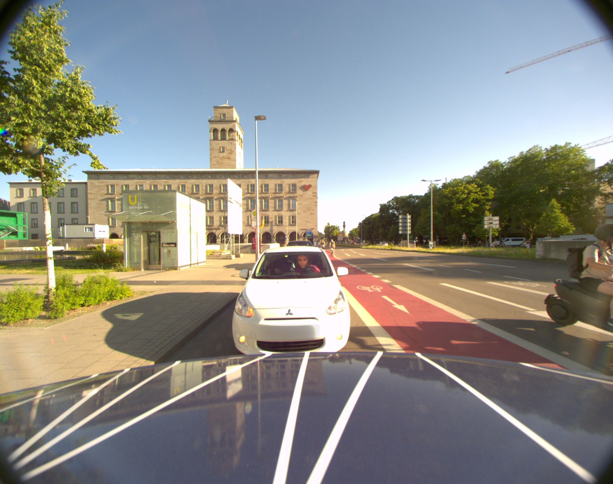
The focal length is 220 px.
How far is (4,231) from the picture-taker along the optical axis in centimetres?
4504

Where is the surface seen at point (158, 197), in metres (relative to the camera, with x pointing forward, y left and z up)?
(11.25, 7.82, 2.44)

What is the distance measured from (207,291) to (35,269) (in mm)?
12847

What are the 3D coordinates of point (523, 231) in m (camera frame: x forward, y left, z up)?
(69.50, -69.81, 4.18)

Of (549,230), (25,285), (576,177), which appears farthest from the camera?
(576,177)

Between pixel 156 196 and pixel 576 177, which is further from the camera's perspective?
pixel 576 177

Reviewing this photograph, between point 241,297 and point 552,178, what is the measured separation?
8689 cm

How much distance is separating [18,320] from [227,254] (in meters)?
16.7

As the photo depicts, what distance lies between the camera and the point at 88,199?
58.8 metres

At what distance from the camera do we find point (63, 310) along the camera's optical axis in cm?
455

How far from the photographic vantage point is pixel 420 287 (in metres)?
7.31

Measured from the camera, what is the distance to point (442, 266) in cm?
1245

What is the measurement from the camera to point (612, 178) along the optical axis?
4719cm

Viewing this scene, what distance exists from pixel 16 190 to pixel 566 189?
141232mm

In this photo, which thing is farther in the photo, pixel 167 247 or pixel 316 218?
pixel 316 218

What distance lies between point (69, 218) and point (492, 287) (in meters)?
87.7

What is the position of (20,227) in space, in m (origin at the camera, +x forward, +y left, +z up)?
(47.45, 63.39, 3.76)

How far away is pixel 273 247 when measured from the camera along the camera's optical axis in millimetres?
30041

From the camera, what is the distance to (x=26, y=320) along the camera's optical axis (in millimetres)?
4015

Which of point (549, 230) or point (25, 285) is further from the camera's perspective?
point (549, 230)

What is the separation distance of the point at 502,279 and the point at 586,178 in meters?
71.7

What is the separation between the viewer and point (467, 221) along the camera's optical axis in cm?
5048

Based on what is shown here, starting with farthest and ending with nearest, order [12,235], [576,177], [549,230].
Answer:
[576,177] → [12,235] → [549,230]
